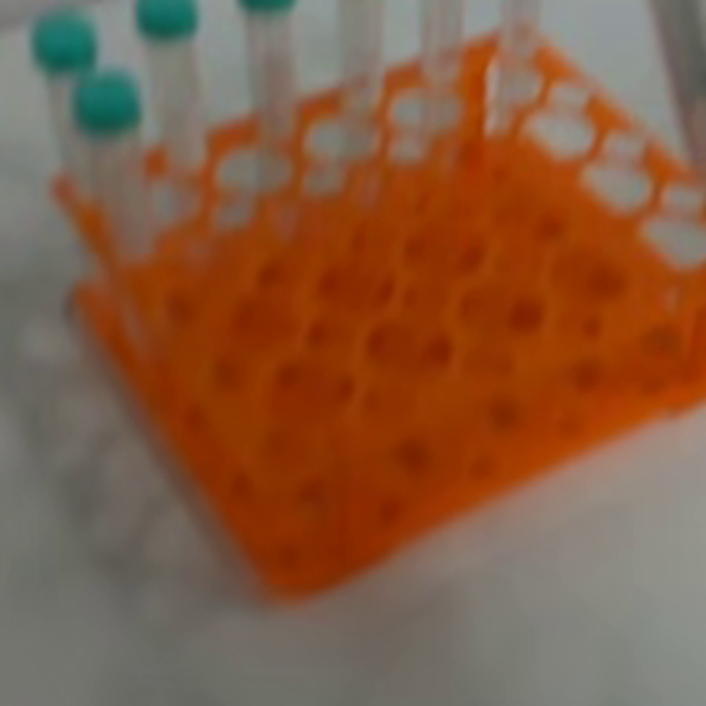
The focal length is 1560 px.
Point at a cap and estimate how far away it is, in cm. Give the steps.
Pixel: (63, 40)
Endpoints: (32, 42), (96, 42)
Span in pixels = 96 - 32 = 64 px
Physical span: about 1.9 cm
Distance from the camera = focal length * physical span / span in pixels = 1560 * 1.9 / 64 = 46.3 cm
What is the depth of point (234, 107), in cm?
59.6
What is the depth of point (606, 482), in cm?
51.3
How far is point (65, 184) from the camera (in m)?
0.502
